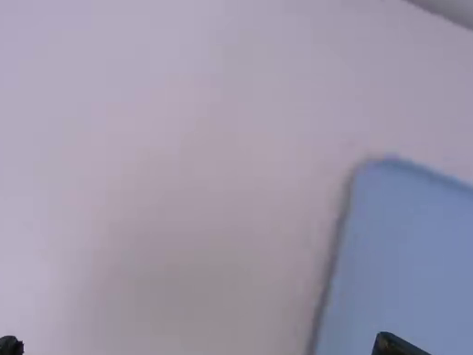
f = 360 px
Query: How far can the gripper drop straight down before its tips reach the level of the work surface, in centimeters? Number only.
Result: 14.8
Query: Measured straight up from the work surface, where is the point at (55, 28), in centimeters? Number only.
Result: 0.0
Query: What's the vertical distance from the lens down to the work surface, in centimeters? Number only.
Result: 24.3
